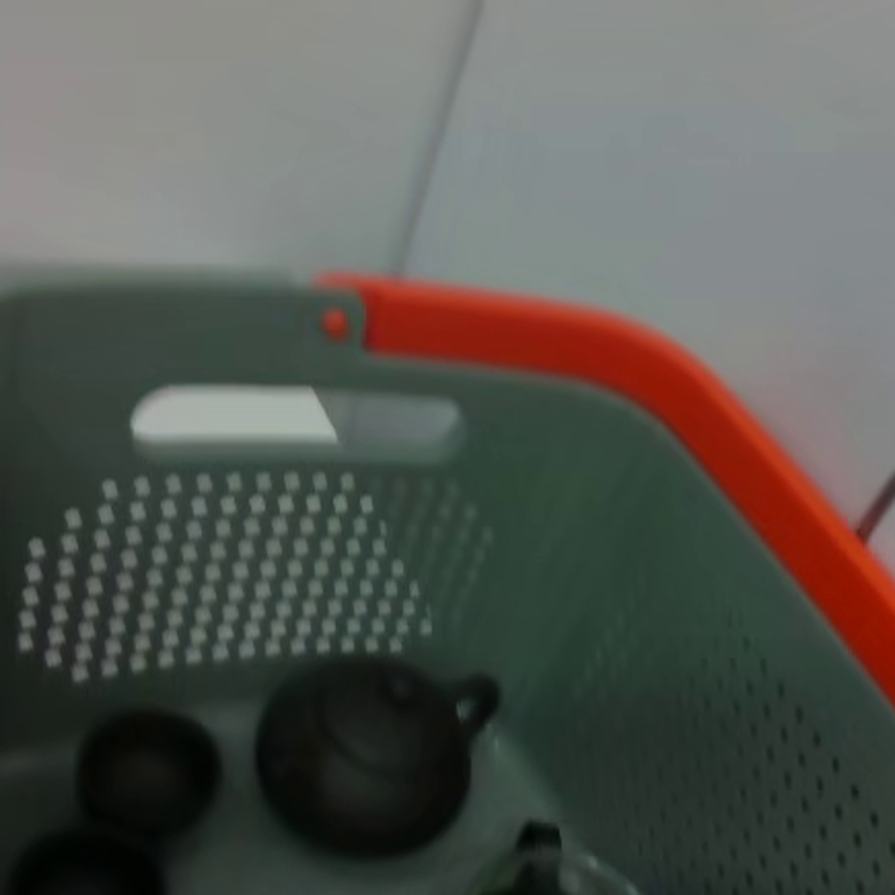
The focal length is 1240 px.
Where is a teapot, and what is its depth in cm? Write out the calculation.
Pixel: (369, 768)
Opposite edges: (256, 758), (468, 758)
Apparent size = 468 - 256 = 212 px
Actual size: about 7.7 cm
Depth = focal length * actual size / apparent size = 1240 * 7.7 / 212 = 45.0 cm
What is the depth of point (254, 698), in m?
0.49
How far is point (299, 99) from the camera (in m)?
0.64
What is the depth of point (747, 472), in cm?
42.0
